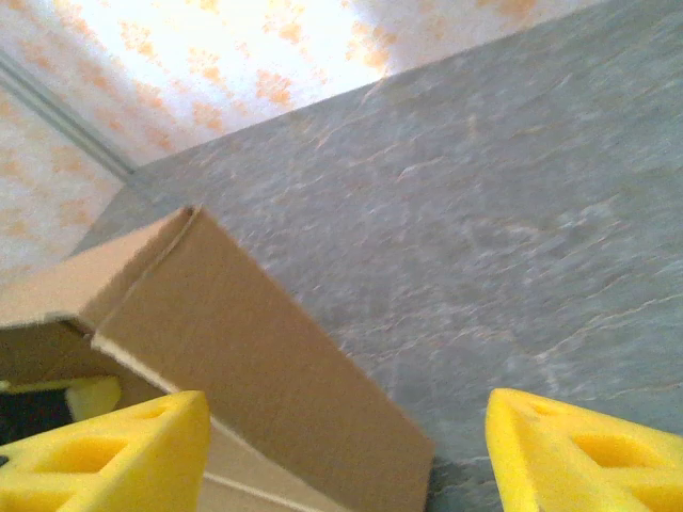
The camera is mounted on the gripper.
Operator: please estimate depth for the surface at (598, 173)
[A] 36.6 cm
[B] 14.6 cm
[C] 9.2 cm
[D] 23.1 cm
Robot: [D] 23.1 cm
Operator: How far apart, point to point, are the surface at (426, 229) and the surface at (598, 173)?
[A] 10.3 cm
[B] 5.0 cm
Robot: [A] 10.3 cm
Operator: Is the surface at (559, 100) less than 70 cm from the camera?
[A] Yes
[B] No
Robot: [A] Yes
